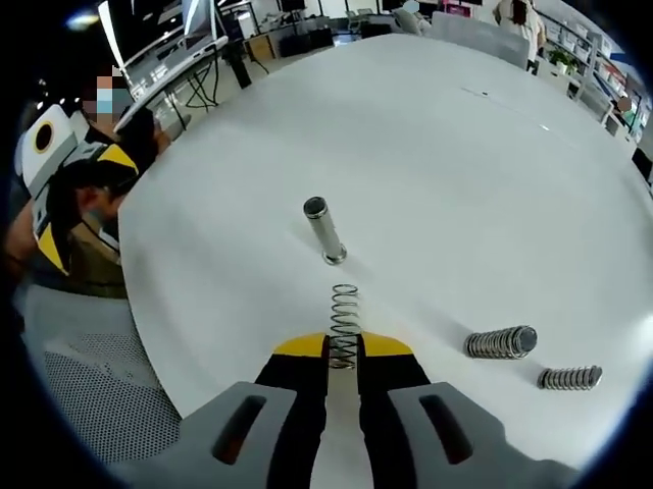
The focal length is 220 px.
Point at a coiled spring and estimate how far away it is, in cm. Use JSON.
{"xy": [345, 328], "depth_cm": 12.5}
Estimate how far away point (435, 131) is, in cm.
20.1
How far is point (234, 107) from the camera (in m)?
0.340
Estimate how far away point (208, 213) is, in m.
0.196
